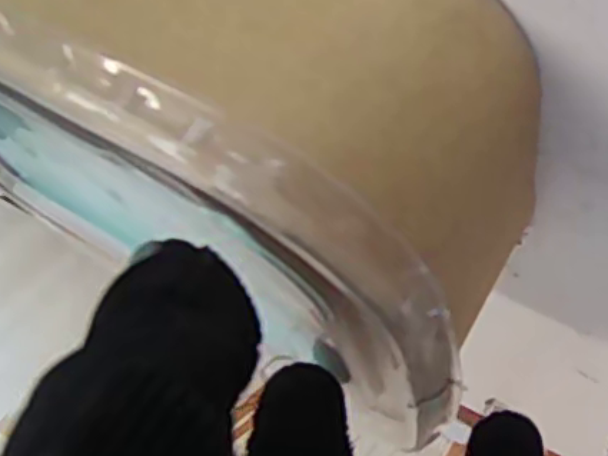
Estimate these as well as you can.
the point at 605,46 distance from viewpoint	128 mm
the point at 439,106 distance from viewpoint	125 mm
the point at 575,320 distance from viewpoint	217 mm
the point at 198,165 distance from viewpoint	112 mm
